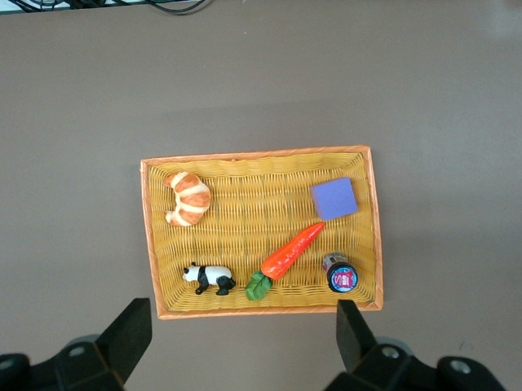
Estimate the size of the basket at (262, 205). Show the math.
Physical size ≈ 39.6 cm
Opposite edges: (148, 241), (378, 226)
Size in pixels = √((378 − 148)² + (241 − 226)²) = 230 px
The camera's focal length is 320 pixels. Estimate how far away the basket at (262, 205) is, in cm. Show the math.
Distance from the camera = focal length × physical size ÷ size in pixels = 320 × 39.6 ÷ 230 = 55.1 cm
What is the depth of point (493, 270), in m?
0.593
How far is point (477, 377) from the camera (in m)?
0.091
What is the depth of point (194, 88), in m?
0.595
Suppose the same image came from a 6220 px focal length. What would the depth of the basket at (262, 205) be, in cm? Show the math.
Distance from the camera = focal length × physical size ÷ size in pixels = 6220 × 39.6 ÷ 230 = 1070.9 cm
